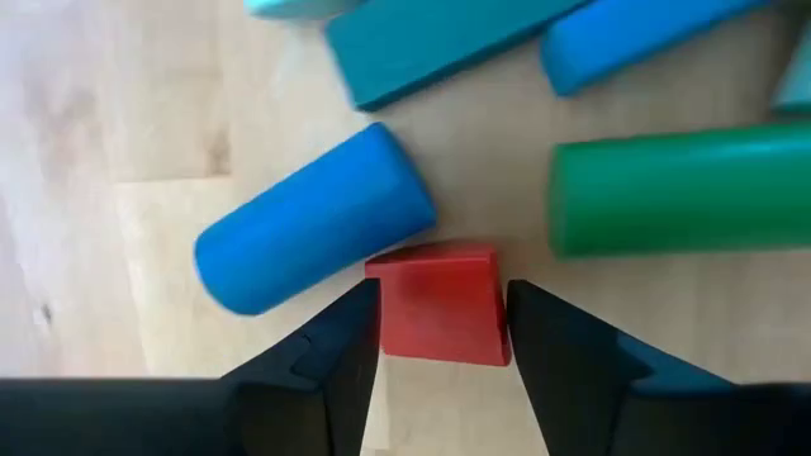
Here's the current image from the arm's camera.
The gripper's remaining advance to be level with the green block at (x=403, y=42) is 17 mm.
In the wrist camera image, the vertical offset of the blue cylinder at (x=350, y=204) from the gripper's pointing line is 27 mm up.
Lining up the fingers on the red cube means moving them 1 mm left and 3 mm down.
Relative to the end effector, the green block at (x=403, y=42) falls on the left.
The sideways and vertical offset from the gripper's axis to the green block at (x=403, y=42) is 11 mm left and 65 mm up.
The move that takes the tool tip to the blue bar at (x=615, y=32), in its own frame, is 34 mm right, 66 mm up and 1 mm forward.
